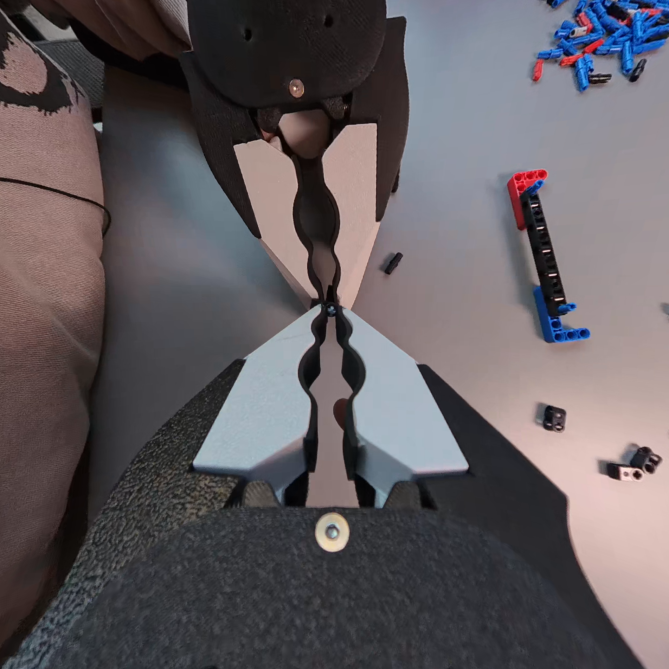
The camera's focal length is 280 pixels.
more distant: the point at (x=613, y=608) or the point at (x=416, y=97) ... point at (x=416, y=97)
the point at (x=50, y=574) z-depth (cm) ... 16.8
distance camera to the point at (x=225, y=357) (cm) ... 19.2
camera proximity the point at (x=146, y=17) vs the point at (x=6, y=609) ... point at (x=6, y=609)
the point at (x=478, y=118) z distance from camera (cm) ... 21.2
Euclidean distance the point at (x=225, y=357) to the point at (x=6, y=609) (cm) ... 16.3
